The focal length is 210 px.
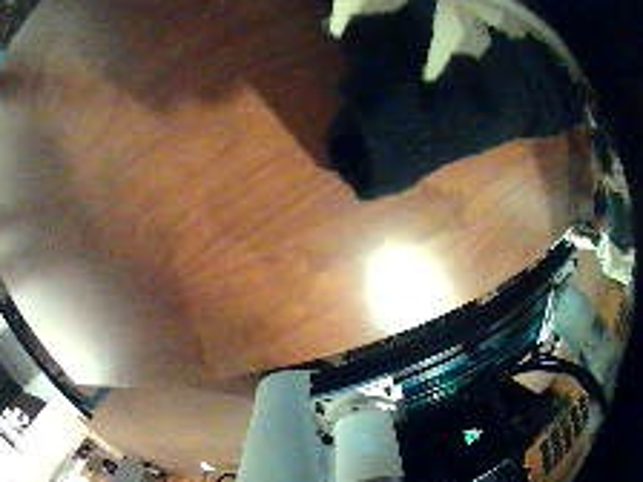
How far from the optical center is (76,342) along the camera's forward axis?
15.1 cm

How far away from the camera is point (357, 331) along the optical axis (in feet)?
0.578

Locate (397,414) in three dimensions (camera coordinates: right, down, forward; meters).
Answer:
(0.154, 0.287, 0.305)

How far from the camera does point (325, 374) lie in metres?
0.307

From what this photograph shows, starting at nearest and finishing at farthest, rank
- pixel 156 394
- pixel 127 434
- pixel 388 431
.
pixel 388 431 < pixel 156 394 < pixel 127 434

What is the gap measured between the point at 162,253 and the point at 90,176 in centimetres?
9.6

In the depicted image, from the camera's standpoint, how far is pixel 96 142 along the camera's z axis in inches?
3.91

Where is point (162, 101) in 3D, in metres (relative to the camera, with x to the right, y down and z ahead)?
(-0.098, -0.100, 0.104)

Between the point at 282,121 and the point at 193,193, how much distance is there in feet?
0.246

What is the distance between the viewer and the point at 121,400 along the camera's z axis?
4.096ft

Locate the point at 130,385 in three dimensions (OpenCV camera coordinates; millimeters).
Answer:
(-259, 211, 181)

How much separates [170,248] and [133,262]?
0.146 feet

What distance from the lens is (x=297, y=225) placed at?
0.469ft

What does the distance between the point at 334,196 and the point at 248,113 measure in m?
0.075

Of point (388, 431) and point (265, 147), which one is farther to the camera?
point (388, 431)

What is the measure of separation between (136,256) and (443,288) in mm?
258

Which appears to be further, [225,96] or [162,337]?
[162,337]

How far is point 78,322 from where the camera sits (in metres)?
0.142

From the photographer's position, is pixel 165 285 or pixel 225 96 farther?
pixel 165 285

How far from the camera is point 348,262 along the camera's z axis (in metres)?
0.156

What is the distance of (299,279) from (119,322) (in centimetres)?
20.2

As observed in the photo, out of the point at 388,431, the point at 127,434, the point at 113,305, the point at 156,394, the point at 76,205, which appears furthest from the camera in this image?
the point at 127,434

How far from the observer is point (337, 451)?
9.27 inches
